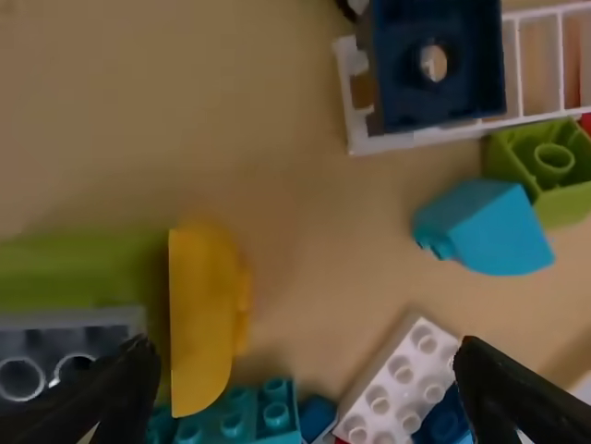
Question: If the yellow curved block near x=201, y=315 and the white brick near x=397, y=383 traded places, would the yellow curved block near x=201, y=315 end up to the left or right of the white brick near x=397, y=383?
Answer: Right

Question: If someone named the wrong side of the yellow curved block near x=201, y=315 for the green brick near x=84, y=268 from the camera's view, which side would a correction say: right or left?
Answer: Left

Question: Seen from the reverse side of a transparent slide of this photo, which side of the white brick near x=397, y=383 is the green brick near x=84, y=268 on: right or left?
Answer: Right

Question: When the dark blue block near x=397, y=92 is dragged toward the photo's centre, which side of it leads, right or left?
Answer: Left

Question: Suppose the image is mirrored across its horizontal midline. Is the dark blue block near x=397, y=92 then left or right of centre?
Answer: Right

